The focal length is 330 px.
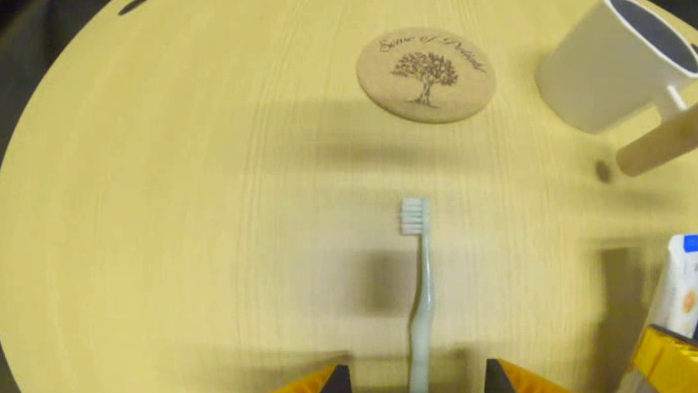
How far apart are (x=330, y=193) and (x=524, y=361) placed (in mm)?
166

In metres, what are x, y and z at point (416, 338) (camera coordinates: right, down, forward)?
(0.035, 0.087, 0.156)

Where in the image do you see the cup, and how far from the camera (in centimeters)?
(615, 64), 12.2 centimeters

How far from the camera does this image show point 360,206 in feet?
0.610

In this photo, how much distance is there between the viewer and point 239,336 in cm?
16.7

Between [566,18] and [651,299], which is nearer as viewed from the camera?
[651,299]

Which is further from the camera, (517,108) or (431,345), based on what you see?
(517,108)

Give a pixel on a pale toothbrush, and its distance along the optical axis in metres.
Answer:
[419,340], 0.155 metres

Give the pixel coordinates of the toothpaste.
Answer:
[684, 285]

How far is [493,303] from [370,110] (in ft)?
0.519

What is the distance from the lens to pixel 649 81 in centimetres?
11.0

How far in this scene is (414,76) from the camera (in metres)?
0.215

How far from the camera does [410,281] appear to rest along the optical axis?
17.0 centimetres

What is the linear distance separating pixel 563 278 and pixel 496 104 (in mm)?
145

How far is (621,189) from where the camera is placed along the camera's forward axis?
176 millimetres

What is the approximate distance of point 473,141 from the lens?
0.196 m

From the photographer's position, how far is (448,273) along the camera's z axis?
0.555 ft

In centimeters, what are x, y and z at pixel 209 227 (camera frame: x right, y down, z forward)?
(-8.9, 1.8, 19.0)

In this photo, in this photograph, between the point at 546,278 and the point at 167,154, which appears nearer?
the point at 546,278

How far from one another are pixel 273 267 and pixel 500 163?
0.158 meters

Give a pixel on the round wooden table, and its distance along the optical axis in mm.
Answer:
(175, 220), 194 mm

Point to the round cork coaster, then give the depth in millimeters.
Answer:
(427, 74), 215 millimeters
